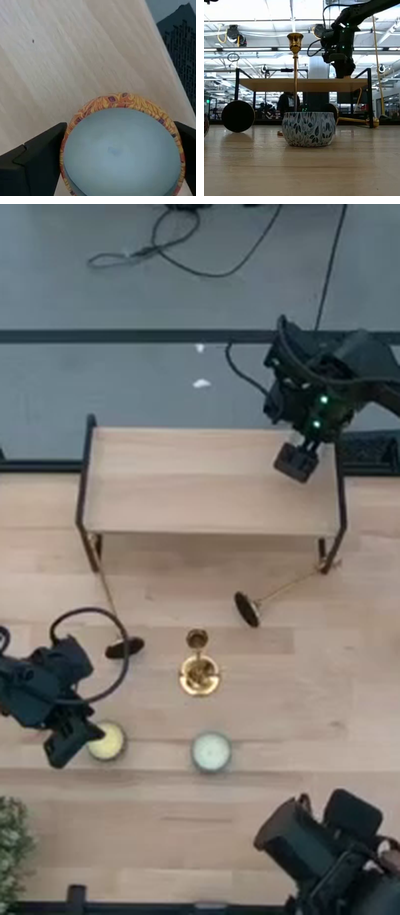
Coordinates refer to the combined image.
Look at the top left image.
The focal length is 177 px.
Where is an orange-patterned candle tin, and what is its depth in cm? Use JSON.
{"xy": [119, 144], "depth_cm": 8.3}
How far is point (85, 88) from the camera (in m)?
0.110
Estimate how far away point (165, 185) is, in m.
0.085
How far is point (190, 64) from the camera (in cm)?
53.7
